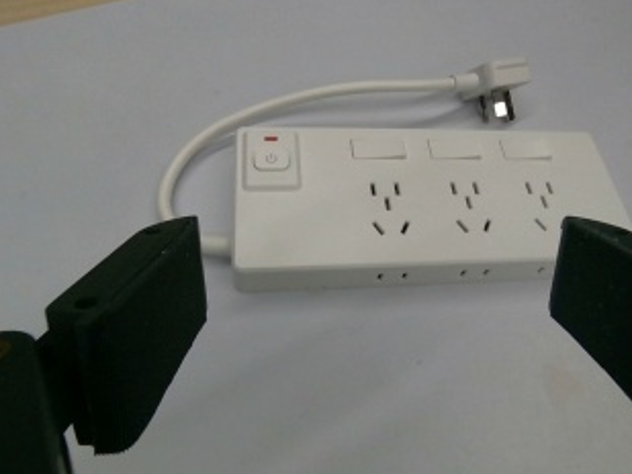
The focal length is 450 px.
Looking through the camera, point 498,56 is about 32.4 cm away.
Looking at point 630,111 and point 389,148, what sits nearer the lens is point 389,148.
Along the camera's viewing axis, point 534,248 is 21.6 cm out.
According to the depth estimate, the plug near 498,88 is 27.4 cm from the camera.
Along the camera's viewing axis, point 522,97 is 30.2 cm out.
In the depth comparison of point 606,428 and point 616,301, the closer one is point 616,301.
